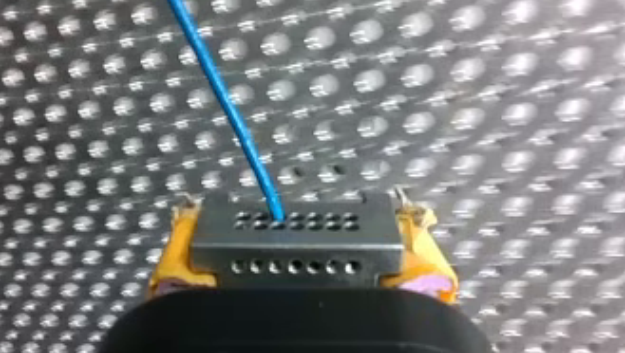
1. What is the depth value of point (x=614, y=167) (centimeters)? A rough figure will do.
Approx. 24 cm
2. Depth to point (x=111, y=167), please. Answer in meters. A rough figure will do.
Approx. 0.29 m
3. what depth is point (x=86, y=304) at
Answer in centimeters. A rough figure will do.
Approx. 32 cm
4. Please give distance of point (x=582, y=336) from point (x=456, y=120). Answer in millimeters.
Approx. 117 mm
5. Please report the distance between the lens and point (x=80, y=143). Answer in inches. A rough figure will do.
Approx. 12 in
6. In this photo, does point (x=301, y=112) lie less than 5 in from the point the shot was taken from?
No
